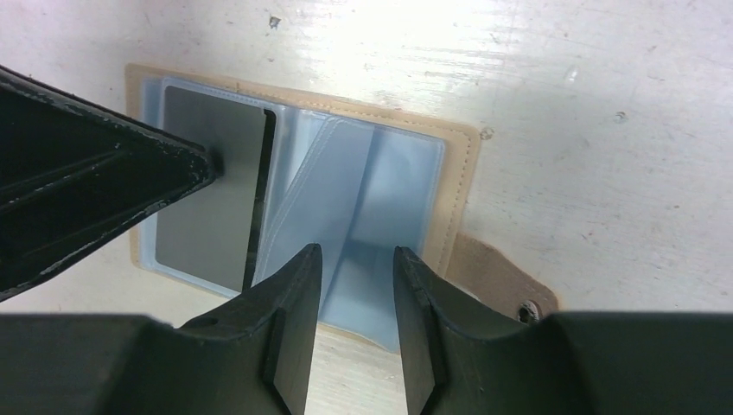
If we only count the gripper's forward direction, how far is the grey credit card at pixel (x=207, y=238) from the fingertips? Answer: It's 2.1 cm.
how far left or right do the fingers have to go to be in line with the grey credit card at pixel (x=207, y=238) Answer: 7.2 cm left to line up with the grey credit card at pixel (x=207, y=238).
